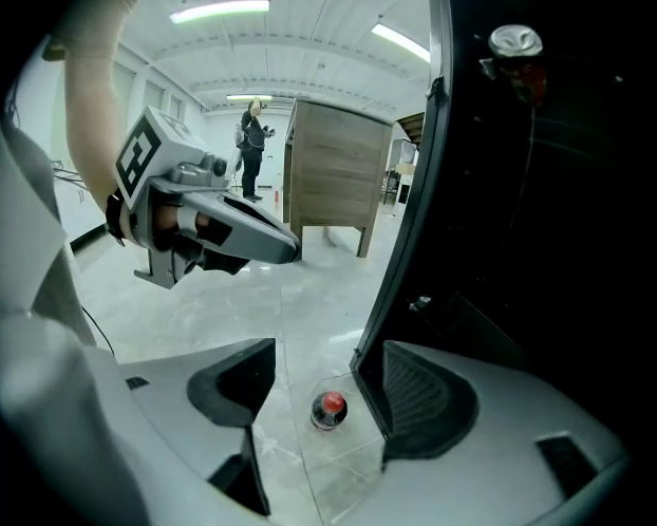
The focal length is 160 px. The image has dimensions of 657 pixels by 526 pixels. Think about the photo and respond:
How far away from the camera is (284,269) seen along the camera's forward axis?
0.772 metres

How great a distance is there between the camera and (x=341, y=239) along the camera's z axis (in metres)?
1.221

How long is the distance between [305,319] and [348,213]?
0.566m

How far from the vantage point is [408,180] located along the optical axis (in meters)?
2.894

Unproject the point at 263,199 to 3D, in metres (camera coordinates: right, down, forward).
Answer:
(-1.267, -1.245, 2.862)

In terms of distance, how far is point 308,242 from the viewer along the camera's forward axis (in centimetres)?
110.9

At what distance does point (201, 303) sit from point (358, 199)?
854 mm

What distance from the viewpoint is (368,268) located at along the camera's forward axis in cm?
86.2

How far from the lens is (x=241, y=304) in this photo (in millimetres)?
539

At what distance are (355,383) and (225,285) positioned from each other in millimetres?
615

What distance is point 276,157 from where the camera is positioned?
4601 millimetres

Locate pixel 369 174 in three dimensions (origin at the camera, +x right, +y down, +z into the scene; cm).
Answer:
(20.4, -44.7, 73.0)

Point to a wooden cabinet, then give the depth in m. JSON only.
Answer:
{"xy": [332, 164], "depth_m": 0.660}

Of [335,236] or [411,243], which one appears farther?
[335,236]

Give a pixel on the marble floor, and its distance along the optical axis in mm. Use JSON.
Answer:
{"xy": [205, 312], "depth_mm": 480}

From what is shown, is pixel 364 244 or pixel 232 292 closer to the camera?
pixel 232 292

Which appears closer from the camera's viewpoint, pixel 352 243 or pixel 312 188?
pixel 312 188

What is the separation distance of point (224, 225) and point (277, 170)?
5883 millimetres

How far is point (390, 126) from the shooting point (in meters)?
0.620

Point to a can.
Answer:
(514,42)
